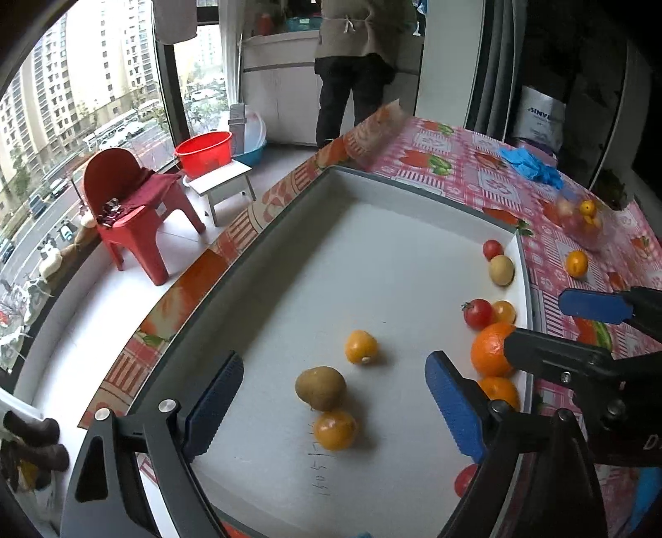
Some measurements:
- pixel 449,176–the red chair seen at 141,243 distance: 38.4 in
- the red chair seen at 141,243 z distance from camera: 29.1 in
- the white tray seen at 289,289 distance to camera: 7.4 in
- pixel 178,216 distance to camera: 45.4 in
- depth reading for pixel 197,130: 54.1 in
- Euclidean distance pixel 531,363 to the white tray seen at 289,289: 6.4 in
- pixel 217,336 depth from viewpoint: 6.2 in
- deeper of pixel 449,176 and pixel 376,357: pixel 449,176
